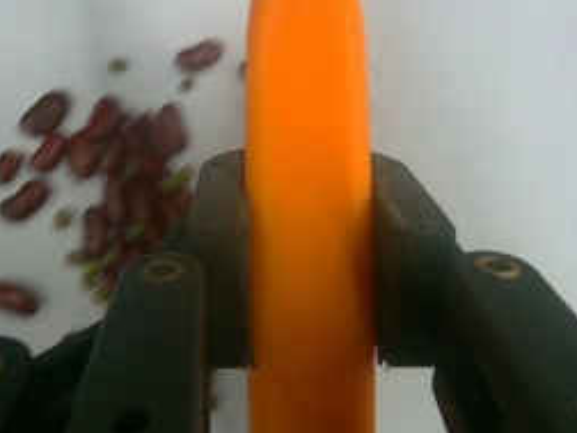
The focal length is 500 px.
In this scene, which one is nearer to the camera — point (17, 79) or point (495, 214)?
point (17, 79)

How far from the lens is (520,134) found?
217mm

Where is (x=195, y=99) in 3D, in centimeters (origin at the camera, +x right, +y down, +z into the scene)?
(-3.1, -3.9, 16.4)

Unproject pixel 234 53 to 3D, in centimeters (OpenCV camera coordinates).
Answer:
(-1.9, -5.7, 17.1)

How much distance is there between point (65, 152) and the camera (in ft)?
0.481

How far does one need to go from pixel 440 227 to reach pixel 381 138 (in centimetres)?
12.6

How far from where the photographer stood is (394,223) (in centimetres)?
7.0

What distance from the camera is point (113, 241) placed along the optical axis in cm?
15.0

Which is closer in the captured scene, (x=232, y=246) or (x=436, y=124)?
(x=232, y=246)

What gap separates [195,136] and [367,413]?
113 mm

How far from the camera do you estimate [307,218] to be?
0.072 metres

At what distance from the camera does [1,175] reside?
0.140 meters

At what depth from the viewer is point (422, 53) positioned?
20.2 centimetres

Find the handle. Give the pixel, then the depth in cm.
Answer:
(310, 209), 7.2 cm

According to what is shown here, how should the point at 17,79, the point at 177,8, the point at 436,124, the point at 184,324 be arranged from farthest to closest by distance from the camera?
1. the point at 436,124
2. the point at 177,8
3. the point at 17,79
4. the point at 184,324

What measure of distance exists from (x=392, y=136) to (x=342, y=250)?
128 mm

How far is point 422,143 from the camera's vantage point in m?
0.197

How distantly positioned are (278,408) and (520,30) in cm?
21.5
